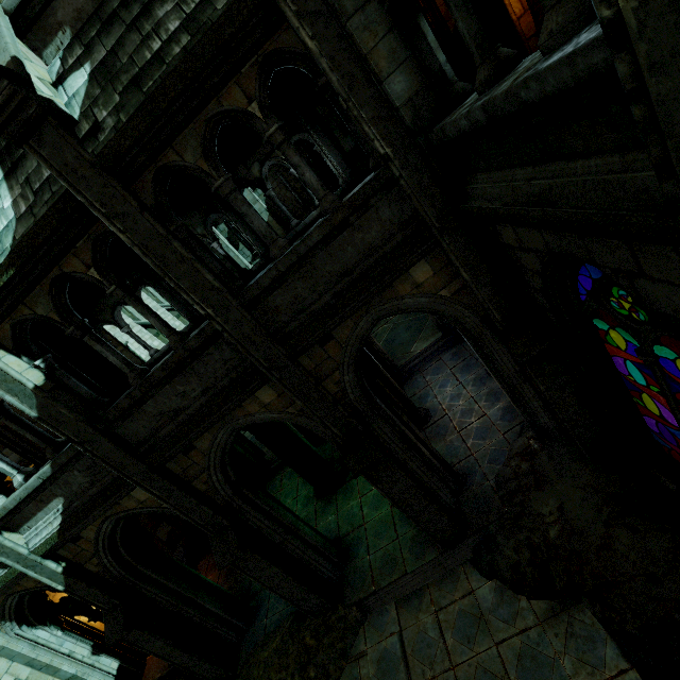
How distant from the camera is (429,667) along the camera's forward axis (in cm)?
568

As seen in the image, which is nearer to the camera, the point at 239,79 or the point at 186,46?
the point at 186,46

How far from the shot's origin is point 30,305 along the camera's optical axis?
4.99 meters

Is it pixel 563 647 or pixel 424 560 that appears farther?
pixel 424 560

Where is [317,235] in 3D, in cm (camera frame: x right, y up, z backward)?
(-31, 143, -465)

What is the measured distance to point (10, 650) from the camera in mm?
7574

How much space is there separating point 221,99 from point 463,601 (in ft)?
28.5

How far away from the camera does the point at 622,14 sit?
1.31 meters

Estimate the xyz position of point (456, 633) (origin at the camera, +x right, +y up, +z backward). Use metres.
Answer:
(1.98, -5.01, -5.80)

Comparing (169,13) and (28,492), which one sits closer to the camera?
(169,13)

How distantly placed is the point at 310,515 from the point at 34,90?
1044cm

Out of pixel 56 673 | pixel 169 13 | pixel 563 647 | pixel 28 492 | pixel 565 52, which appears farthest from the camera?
pixel 56 673

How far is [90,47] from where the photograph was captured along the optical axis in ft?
14.6

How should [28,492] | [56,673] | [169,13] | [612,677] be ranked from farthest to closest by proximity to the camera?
[56,673], [28,492], [612,677], [169,13]

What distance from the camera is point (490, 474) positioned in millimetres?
7250

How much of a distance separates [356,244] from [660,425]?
5.51m

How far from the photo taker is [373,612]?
22.8ft

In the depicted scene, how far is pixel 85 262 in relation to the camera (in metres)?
4.82

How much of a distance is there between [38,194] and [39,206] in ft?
0.61

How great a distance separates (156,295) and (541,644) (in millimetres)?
22928

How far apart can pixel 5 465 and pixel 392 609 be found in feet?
25.3

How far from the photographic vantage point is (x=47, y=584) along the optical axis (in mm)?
7078

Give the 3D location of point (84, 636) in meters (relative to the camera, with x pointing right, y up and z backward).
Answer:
(-6.30, -7.32, -8.38)
